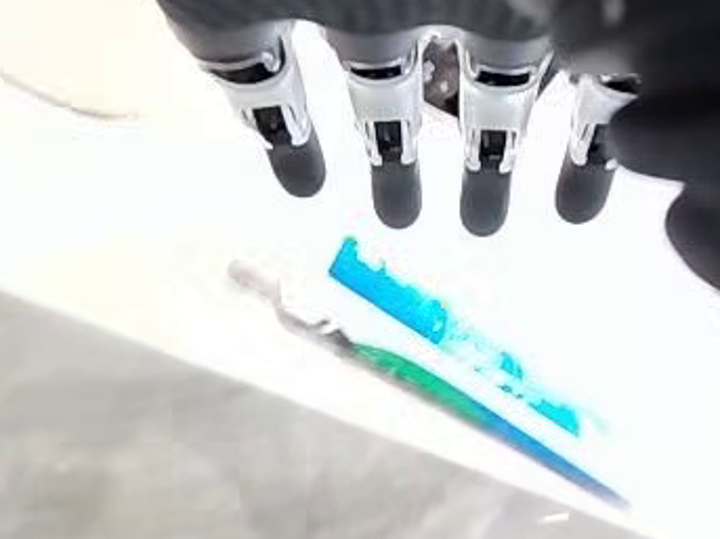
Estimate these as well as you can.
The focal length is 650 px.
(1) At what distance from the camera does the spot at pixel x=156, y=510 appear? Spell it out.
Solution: Twenty-nine centimetres
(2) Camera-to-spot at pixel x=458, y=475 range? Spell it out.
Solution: Thirty centimetres
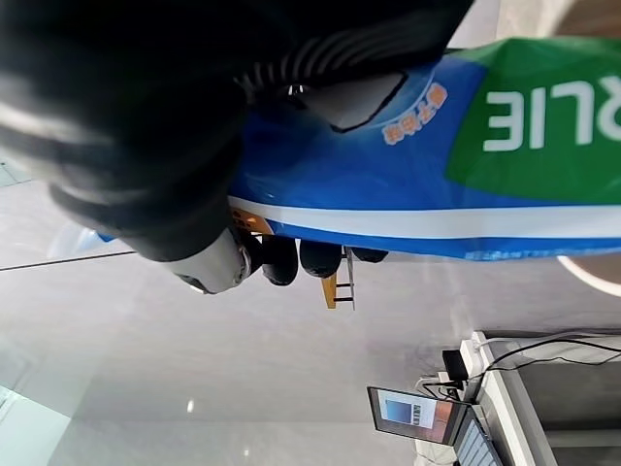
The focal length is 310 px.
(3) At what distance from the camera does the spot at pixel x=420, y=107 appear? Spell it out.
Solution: Eight centimetres
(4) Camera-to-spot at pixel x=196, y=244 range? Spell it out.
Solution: Nine centimetres
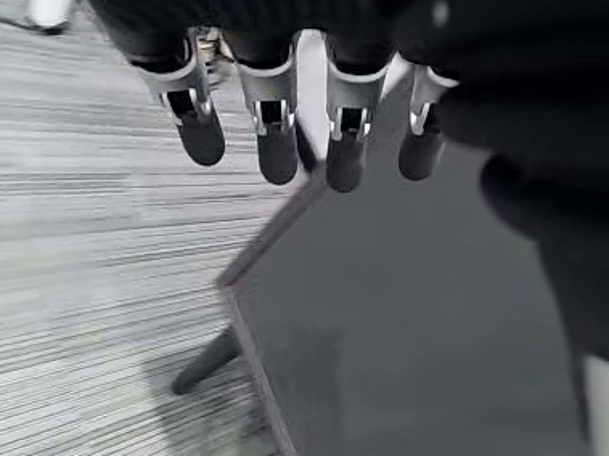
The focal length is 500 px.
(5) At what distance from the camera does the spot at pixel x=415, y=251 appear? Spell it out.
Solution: Thirty-three centimetres
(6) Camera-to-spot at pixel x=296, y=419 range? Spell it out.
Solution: Forty-three centimetres
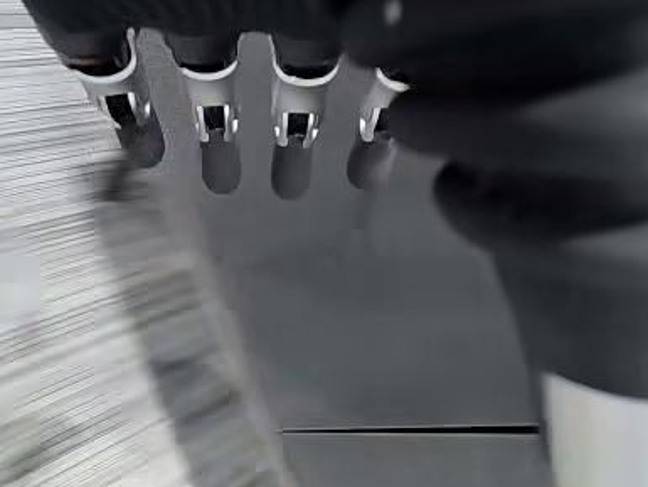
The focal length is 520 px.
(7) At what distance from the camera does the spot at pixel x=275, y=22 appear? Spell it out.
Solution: Eight centimetres
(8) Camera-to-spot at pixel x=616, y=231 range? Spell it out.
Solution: Seven centimetres
